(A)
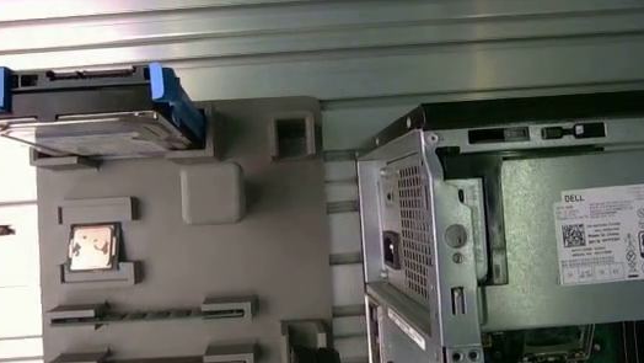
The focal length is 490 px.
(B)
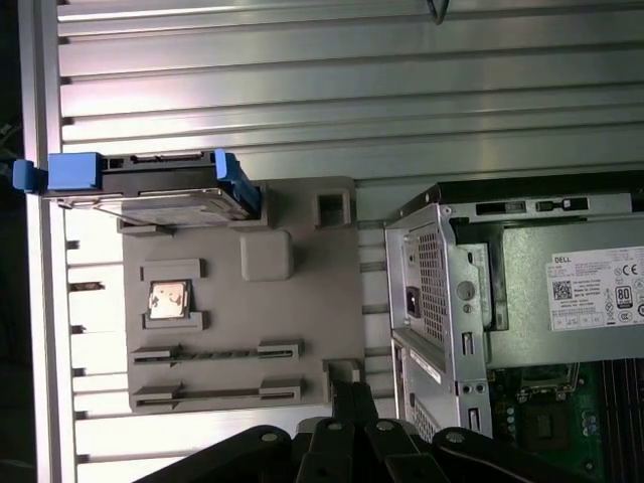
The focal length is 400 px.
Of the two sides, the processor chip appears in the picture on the left.
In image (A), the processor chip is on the left.
